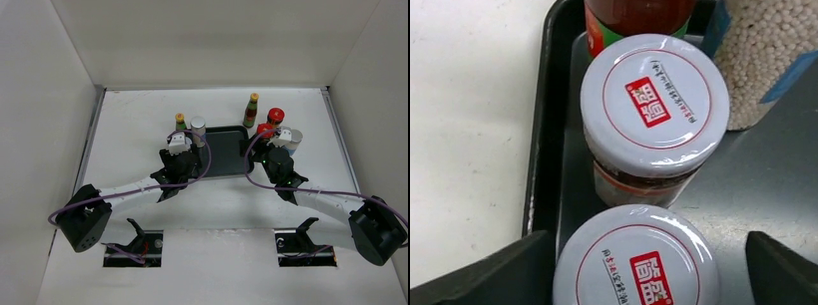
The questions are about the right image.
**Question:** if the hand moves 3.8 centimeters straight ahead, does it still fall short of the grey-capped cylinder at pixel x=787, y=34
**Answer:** yes

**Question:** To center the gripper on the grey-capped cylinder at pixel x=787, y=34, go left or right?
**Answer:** I'm going with right.

